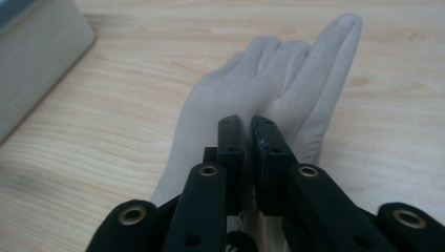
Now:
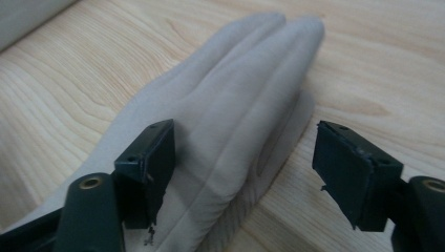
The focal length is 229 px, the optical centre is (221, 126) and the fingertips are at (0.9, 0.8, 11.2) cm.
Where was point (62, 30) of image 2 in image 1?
[71, 95]
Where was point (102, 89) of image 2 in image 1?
[146, 130]
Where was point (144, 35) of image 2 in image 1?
[158, 78]
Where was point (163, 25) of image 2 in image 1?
[171, 67]
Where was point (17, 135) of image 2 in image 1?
[82, 193]
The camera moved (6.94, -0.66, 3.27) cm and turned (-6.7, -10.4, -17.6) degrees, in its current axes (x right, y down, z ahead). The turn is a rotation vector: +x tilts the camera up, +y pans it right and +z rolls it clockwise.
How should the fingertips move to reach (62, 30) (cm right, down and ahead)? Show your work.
Same point in image 1: (71, 95)
Lens distortion: small
Corrected for the turn = (71, 95) rotated by (6.7, 10.4, 17.6) degrees = (139, 36)
Shift in x = 139 - 62 = 77 px
Pixels from centre = 139 - 221 = -82 px
Depth = (focal length * move right - pixels from centre * move ahead) / shift = (229 * 6.94 - (-82) * 3.27) / 77 = (1589.26 - (-268.14)) / 77 = 1857.4 / 77 = 24.1 cm
Right of the camera: about -16.9 cm
Down from the camera: about -10.2 cm
Offset = (right, down, depth) - fingertips = (-16.9, -10.2, 24.1) - (0.9, 0.8, 11.2) = (-17.8, -11.0, 12.9) cm
Between the fingers? no
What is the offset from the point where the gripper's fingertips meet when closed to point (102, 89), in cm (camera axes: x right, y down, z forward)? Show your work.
Same point in image 1: (146, 130)
Lens distortion: small
Corrected for the turn = (146, 130) rotated by (6.7, 10.4, 17.6) degrees = (195, 88)
Shift in x = 195 - 102 = 93 px
Pixels from centre = 195 - 221 = -26 px
Depth = (focal length * move right - pixels from centre * move ahead) / shift = (229 * 6.94 - (-26) * 3.27) / 93 = (1589.26 - (-85.02)) / 93 = 1674.28 / 93 = 18.0 cm
Right of the camera = (x - centre x) * depth / focal length = (102 - 221) * 18.0 / 229 = -9.4 cm
Down from the camera = (y - centre y) * depth / focal length = (89 - 126) * 18.0 / 229 = -2.9 cm
Offset = (right, down, depth) - fingertips = (-9.4, -2.9, 18.0) - (0.9, 0.8, 11.2) = (-10.3, -3.7, 6.8) cm
Between the fingers? no
